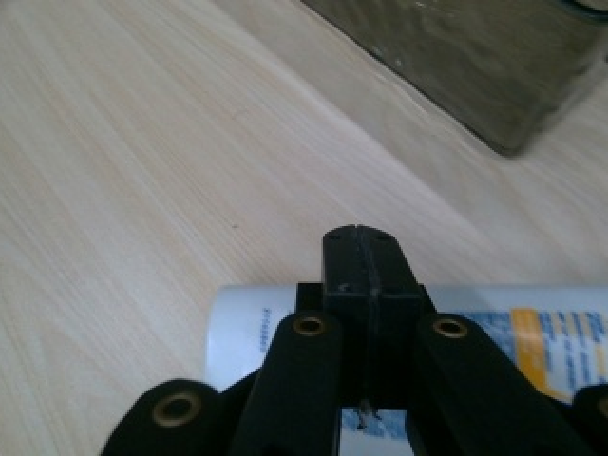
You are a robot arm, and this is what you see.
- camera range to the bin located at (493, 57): 0.14 m
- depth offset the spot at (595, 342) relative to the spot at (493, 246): -0.05 m
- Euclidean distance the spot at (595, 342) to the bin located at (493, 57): 0.10 m
